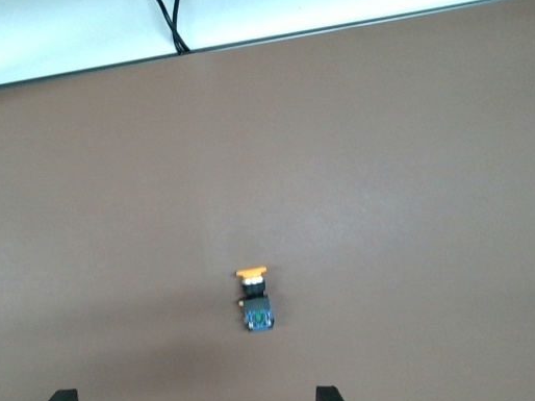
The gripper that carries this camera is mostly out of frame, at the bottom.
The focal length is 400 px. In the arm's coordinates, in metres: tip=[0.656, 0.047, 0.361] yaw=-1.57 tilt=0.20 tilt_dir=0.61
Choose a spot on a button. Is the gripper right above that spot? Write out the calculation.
Button: at (253, 298)
Where the gripper would land: (244, 308)
Offset right in the picture ~ 0.011 m
Offset up in the picture ~ 0.013 m
Picture right, in the arm's axes = (cos(yaw), sin(yaw)) = (cos(-1.57), sin(-1.57)) = (0.001, -1.000)
Picture up, in the arm's axes = (-sin(yaw), cos(yaw)) = (1.000, 0.001)
Move = offset right * picture right + offset up * picture up = 0.011 * (0.001, -1.000) + 0.013 * (1.000, 0.001) = (0.013, -0.011) m
New position = tip + move = (0.656, 0.047) + (0.013, -0.011) = (0.669, 0.036) m
Distance to move = sqrt(0.013**2 + (-0.011)**2) = 0.017 m
Lined up (within 0.02 m)? 0.017 < 0.02, so yes
